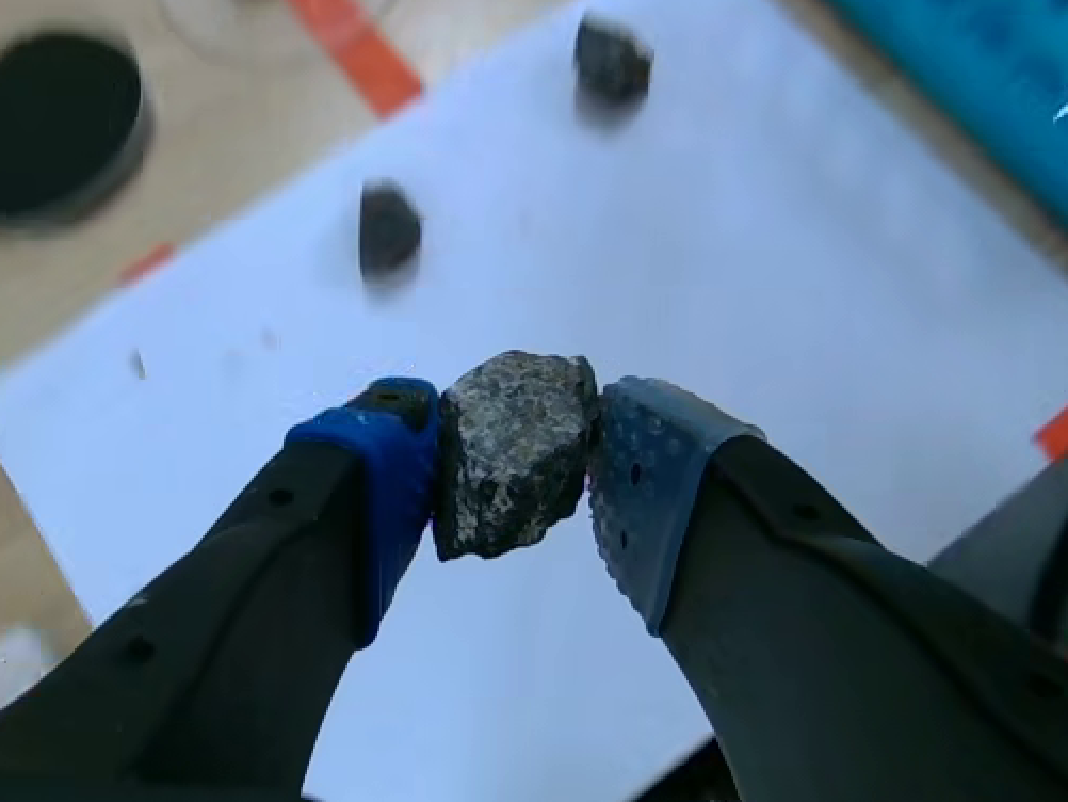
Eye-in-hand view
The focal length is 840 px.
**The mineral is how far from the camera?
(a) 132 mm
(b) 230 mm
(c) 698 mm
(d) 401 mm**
a

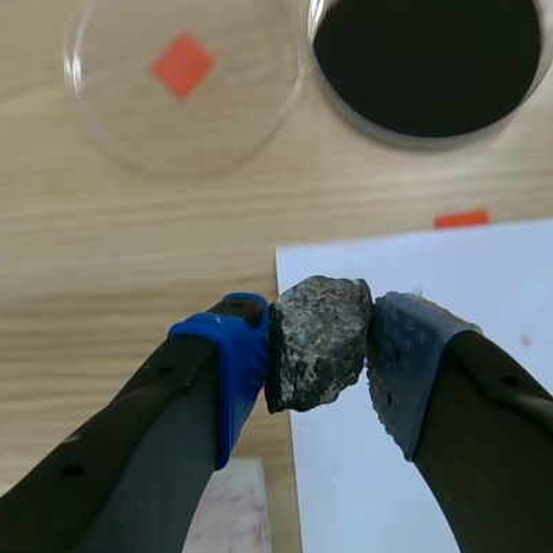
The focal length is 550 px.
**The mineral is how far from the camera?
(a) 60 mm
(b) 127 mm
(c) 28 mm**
b

